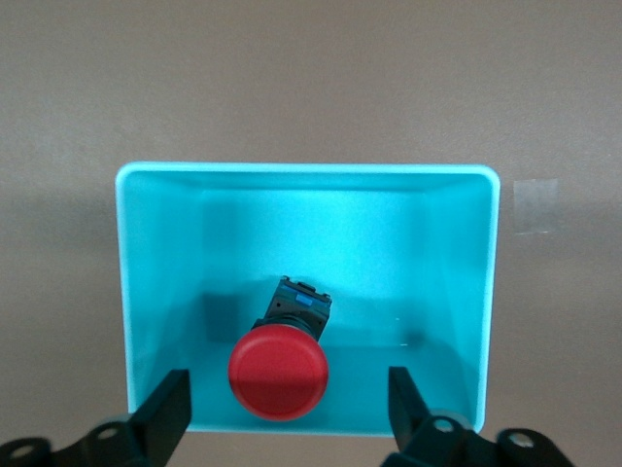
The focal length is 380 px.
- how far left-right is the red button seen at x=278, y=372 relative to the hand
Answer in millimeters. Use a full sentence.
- The lateral offset of the red button seen at x=278, y=372 from the gripper fingertips is 3mm left.
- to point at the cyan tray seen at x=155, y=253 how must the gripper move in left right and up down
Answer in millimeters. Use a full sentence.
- Pointing the fingers straight at the cyan tray seen at x=155, y=253 calls for a shift of 58mm left and 55mm up.
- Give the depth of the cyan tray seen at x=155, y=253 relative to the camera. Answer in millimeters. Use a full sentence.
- The cyan tray seen at x=155, y=253 has a depth from the camera of 162mm.
